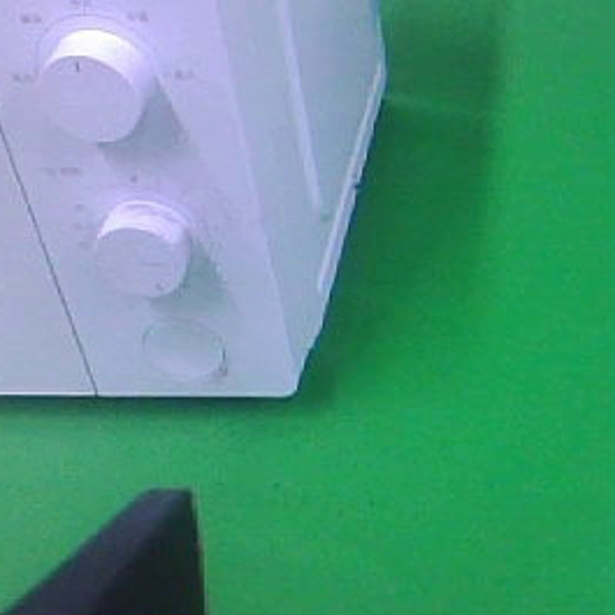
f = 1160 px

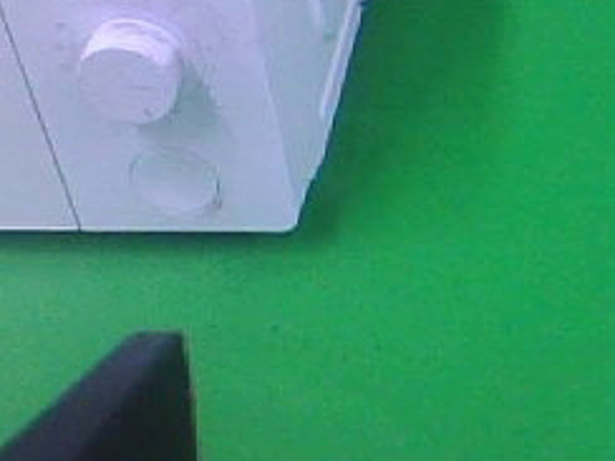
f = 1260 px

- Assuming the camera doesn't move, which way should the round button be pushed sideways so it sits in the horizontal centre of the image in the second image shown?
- right
